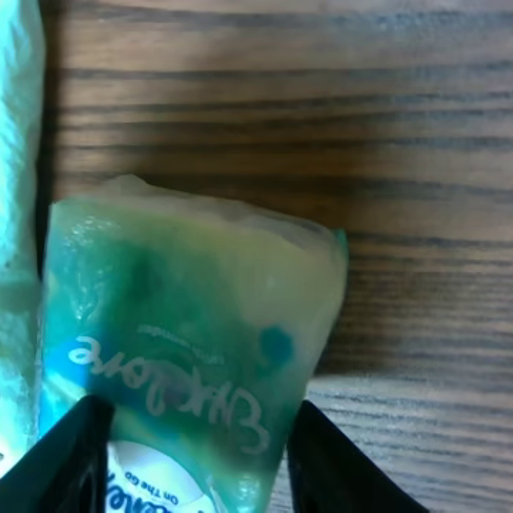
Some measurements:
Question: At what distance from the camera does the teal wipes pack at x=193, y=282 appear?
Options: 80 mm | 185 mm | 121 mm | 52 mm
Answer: 80 mm

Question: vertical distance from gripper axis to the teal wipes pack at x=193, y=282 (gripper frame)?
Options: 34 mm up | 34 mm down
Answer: 34 mm up

